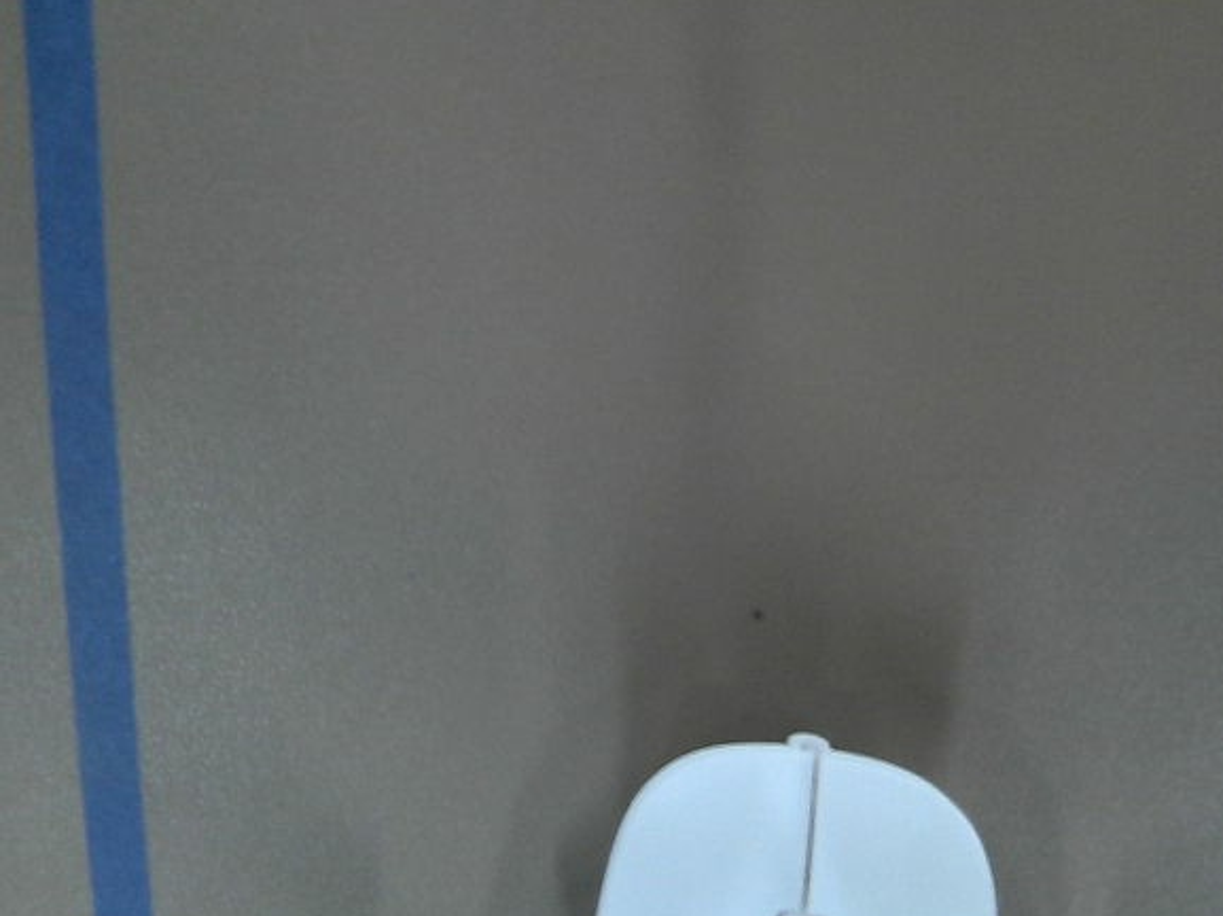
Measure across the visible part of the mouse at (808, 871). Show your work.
Physical size ≈ 5.5 cm
Edge pixels: (605, 871), (990, 871)
Apparent size = 990 − 605 = 385 px
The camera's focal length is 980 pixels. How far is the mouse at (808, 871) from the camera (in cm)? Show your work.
Depth = focal length × physical size / apparent size = 980 × 5.5 / 385 = 14.0 cm
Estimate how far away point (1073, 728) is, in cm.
15.8
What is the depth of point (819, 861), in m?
0.139
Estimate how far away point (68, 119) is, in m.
0.146
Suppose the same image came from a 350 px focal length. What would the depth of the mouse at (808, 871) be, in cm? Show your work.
Depth = focal length × physical size / apparent size = 350 × 5.5 / 385 = 5.0 cm
